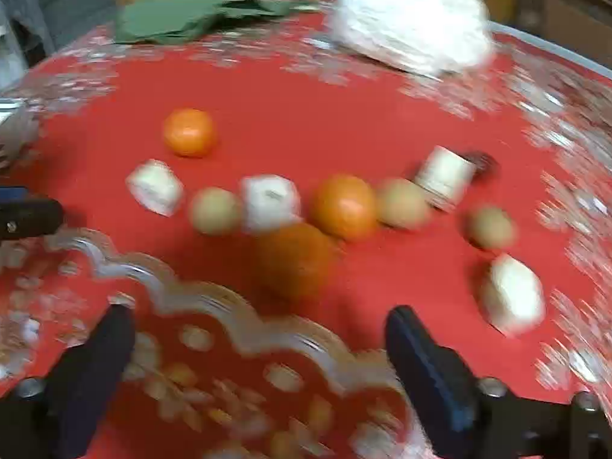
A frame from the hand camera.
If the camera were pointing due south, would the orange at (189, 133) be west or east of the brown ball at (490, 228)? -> east
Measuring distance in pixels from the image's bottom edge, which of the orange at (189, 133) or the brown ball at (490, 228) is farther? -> the orange
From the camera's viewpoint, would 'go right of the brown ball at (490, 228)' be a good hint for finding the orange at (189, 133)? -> no
